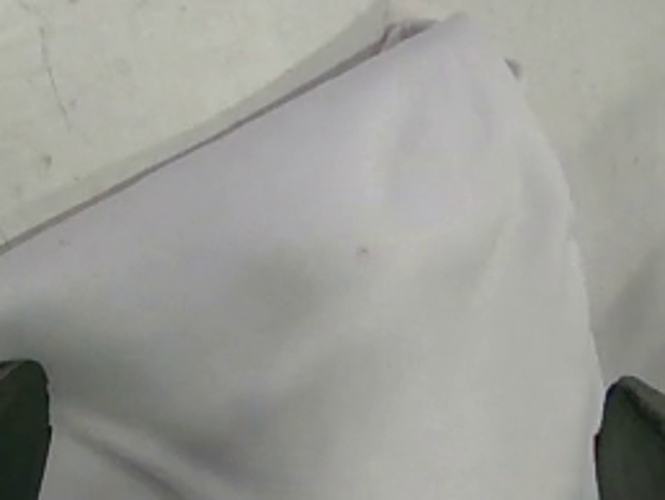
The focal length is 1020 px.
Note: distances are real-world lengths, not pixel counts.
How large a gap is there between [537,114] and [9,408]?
202 mm

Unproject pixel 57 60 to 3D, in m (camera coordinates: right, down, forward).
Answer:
(-0.045, -0.031, 0.166)

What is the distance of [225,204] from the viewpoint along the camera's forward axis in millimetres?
192

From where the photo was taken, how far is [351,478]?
0.718 feet

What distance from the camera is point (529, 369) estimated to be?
0.274 metres

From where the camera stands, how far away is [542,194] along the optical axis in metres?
0.273

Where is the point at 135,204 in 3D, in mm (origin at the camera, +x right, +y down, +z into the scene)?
(-34, -8, 177)

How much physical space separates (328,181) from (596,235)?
0.147m

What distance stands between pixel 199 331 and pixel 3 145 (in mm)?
50

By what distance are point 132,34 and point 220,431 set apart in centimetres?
7.4

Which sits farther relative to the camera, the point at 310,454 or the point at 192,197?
the point at 310,454

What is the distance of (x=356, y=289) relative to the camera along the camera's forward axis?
219mm

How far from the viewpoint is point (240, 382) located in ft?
0.636

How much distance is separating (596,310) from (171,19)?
7.51 inches

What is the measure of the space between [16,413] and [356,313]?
96 mm

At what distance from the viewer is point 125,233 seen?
0.174 m

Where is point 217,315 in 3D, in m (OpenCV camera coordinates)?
(-0.021, 0.012, 0.190)

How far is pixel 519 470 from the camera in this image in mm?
271

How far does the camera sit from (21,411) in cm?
14.0
